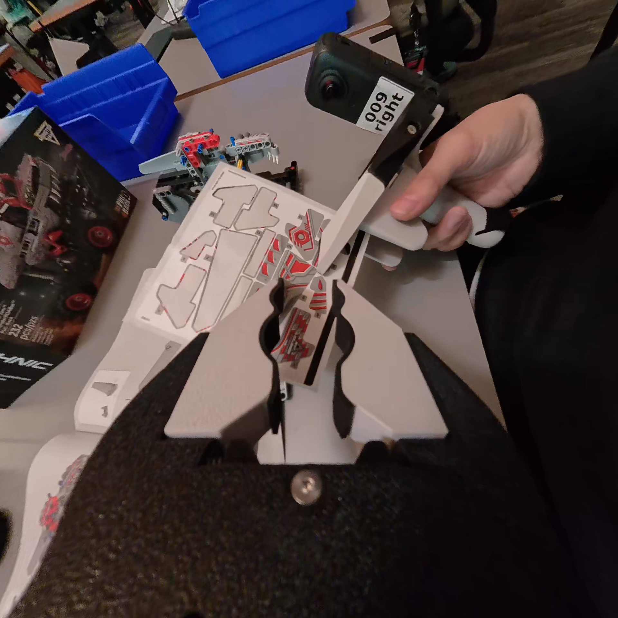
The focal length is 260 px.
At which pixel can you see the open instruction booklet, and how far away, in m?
(110,384), 0.261 m

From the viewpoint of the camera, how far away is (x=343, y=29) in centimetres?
47.9

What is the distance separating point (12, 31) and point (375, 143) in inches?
218.77

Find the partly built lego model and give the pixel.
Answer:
(214, 157)

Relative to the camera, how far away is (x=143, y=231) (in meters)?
0.381

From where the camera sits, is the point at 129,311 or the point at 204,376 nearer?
the point at 204,376

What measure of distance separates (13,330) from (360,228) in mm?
355

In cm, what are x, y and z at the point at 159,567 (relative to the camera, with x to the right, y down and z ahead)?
(-2.3, 4.0, 4.1)

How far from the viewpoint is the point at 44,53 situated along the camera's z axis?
3.311 meters

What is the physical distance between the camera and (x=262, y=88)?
1.546 ft

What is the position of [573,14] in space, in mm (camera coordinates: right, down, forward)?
(1459, -1628, 1432)

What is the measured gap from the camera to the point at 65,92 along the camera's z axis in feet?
1.678

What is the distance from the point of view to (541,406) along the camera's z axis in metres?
0.161

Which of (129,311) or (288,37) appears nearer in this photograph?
(129,311)

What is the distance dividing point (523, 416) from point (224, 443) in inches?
7.77

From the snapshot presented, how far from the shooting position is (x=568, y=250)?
19.0 cm

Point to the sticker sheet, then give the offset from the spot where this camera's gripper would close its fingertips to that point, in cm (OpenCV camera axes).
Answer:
[234, 254], offset (-4.4, -1.8, 0.1)

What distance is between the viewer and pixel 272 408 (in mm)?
72

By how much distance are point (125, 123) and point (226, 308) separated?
664mm
